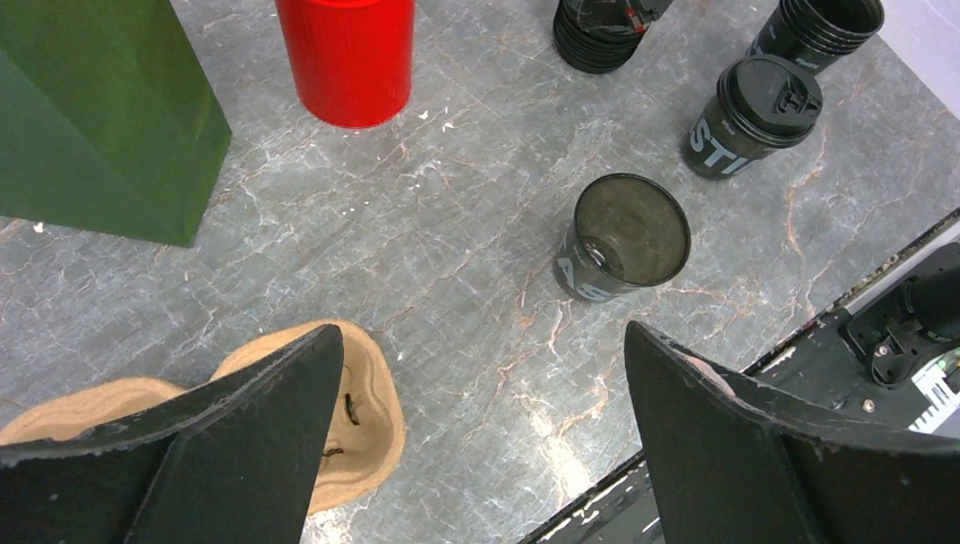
Could you estimate how far the brown cardboard cup carrier at pixel [363, 421] is from the fingertips of the gripper, in mm? Number only. 199
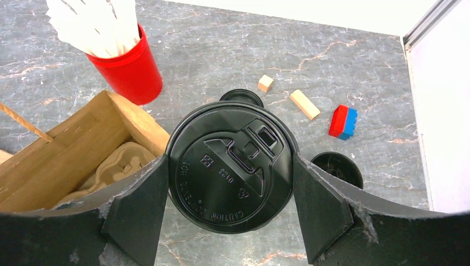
Could you estimate how far the takeout coffee at pixel [230, 166] is from the fingertips of the gripper, in mm? Number only. 4
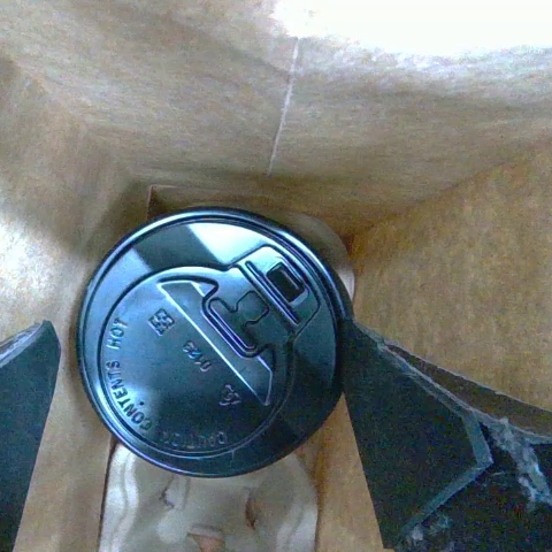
Could you estimate how far the coffee cup at pixel [212, 345] is from the fingertips of the gripper, in mm? Number only. 7
